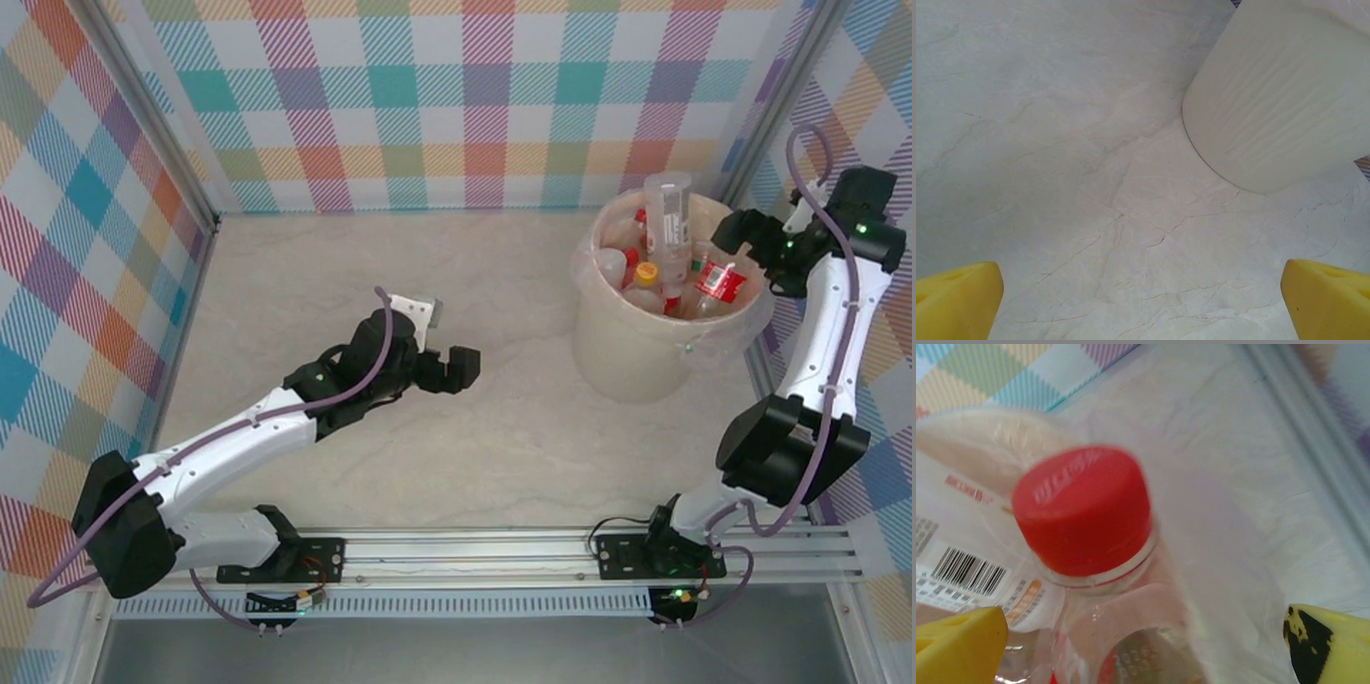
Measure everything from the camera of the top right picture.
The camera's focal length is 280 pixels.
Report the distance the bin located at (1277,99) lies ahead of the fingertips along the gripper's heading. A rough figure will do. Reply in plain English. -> 0.21 m in the pointing direction.
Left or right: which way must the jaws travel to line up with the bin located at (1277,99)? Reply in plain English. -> Right, no doubt.
